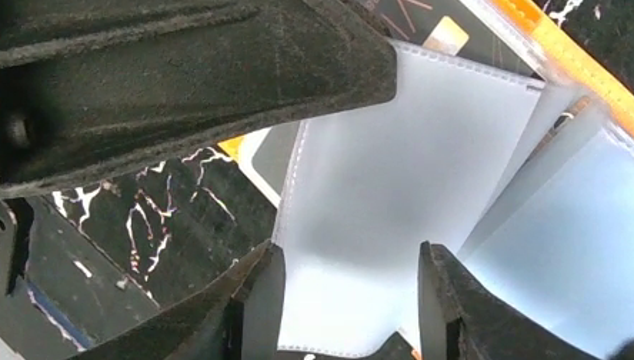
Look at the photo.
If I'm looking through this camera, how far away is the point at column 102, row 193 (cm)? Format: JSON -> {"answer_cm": 27.6}
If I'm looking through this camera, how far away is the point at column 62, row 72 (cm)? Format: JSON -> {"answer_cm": 11.4}
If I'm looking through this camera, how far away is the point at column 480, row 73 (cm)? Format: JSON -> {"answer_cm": 14.2}
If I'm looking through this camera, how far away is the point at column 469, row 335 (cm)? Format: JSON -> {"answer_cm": 8.4}
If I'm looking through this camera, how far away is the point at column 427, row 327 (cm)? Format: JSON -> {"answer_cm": 11.9}
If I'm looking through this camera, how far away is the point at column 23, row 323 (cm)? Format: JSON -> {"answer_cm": 36.0}
